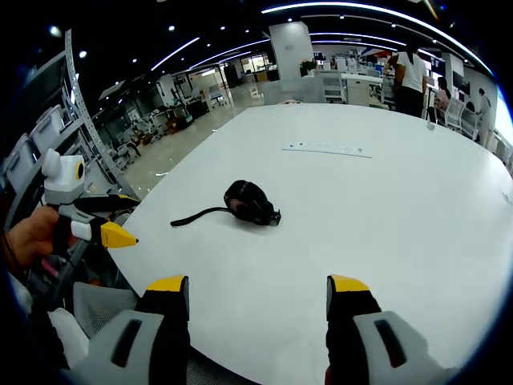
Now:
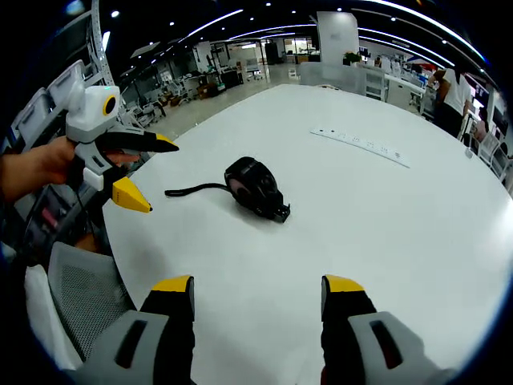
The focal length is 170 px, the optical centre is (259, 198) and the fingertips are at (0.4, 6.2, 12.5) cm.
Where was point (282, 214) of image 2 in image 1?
[275, 219]
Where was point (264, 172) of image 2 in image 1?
[256, 188]
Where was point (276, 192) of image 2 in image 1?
[267, 203]
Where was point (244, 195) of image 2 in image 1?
[243, 210]
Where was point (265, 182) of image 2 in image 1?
[259, 196]
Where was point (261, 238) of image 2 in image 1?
[263, 241]
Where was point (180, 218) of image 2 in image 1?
[190, 243]
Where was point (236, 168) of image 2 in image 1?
[233, 190]
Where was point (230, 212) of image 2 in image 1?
[233, 227]
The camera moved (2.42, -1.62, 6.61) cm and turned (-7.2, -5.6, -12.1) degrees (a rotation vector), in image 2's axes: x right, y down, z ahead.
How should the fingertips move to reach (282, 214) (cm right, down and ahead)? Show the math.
In image 1: (275, 219)
Lens distortion: too large to triangulate
Estimated depth ≈ 25.9 cm
Right of the camera = (x - centre x) * depth / focal length = (282 - 259) * 25.9 / 170 = 3.5 cm
Down from the camera = (y - centre y) * depth / focal length = (214 - 198) * 25.9 / 170 = 2.4 cm
Offset = (right, down, depth) - fingertips = (3.5, 2.4, 25.9) - (0.4, 6.2, 12.5) = (3.1, -3.8, 13.4) cm
Between the fingers? no
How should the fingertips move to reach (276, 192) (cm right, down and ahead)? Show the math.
In image 1: (267, 203)
Lens distortion: small
With the camera's turn undone = (267, 203) rotated by (7.2, 5.6, 12.1) degrees = (285, 185)
Parallax in x = 285 - 276 = 9 px, too small to triangulate
Estimated depth ≈ 25.1 cm
Right of the camera = (x - centre x) * depth / focal length = (276 - 259) * 25.1 / 170 = 2.5 cm
Down from the camera = (y - centre y) * depth / focal length = (192 - 198) * 25.1 / 170 = -0.9 cm
Offset = (right, down, depth) - fingertips = (2.5, -0.9, 25.1) - (0.4, 6.2, 12.5) = (2.1, -7.1, 12.6) cm
Between the fingers? no
